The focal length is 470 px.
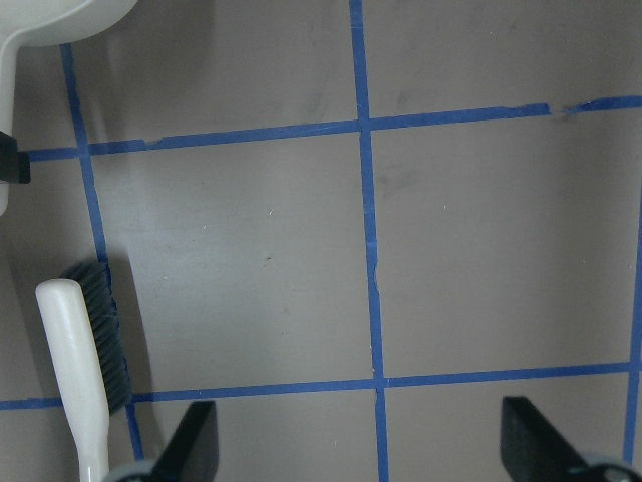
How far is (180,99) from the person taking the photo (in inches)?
15.52

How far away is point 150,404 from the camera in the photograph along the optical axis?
45.8 centimetres

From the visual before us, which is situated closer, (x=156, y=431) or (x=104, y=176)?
(x=104, y=176)

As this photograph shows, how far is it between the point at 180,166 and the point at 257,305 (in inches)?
5.64

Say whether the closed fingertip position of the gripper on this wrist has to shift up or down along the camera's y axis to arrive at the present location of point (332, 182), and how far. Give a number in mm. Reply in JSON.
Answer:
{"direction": "up", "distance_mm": 110}

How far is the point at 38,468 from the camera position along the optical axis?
0.478 meters

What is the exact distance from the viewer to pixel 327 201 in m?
0.410

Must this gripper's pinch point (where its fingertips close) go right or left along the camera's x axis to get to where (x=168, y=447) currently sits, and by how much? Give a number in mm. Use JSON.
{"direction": "left", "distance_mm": 52}

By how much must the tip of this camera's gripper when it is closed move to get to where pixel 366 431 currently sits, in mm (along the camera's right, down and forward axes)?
(32, 129, 299)

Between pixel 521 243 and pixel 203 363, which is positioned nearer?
pixel 521 243

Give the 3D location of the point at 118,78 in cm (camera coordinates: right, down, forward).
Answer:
(-17.1, -13.8, 39.2)

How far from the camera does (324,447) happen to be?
1.525 ft

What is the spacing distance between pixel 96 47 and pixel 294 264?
24.7 centimetres

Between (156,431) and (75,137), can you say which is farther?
(156,431)

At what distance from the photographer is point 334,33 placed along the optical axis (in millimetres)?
379

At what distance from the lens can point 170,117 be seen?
0.398 metres

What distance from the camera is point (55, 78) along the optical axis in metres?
0.393

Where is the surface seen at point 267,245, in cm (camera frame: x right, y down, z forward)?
(-4.9, 0.3, 42.0)

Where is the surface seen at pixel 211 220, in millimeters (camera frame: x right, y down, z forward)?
(-99, -20, 417)

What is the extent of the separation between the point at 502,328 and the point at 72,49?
0.448m

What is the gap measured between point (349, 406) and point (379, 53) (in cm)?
32.3

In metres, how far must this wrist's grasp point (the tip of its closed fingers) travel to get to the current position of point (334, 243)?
0.264

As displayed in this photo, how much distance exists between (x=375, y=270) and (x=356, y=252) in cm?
2.4

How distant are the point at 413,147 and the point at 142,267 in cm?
26.6

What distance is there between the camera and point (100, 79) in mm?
392
